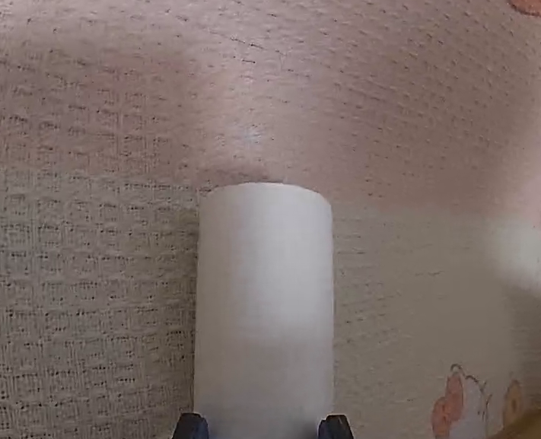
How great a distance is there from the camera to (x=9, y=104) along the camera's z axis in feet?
0.378

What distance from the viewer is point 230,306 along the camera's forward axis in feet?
0.406

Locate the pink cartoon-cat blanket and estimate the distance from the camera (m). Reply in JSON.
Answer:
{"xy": [51, 33], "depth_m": 0.124}

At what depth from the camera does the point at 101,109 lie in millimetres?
137

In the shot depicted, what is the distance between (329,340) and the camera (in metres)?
0.132

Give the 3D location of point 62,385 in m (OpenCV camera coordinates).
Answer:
(-0.055, 0.041, 0.108)

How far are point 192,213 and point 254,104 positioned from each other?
2.39 inches

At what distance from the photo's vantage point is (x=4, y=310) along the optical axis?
0.103 meters

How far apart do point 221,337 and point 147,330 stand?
0.080ft

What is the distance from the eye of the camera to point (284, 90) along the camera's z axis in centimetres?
20.3

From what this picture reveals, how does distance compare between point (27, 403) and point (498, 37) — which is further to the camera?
point (498, 37)

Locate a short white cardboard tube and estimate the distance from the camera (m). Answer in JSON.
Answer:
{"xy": [265, 327], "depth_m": 0.121}

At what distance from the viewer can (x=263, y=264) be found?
125mm

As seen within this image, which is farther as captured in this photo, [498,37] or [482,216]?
[482,216]

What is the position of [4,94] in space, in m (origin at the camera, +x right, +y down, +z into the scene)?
(-0.074, -0.039, 0.114)

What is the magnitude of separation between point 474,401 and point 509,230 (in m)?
0.162

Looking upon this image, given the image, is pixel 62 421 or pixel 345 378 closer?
pixel 62 421

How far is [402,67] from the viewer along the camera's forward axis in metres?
0.234

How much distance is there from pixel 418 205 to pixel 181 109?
170 mm
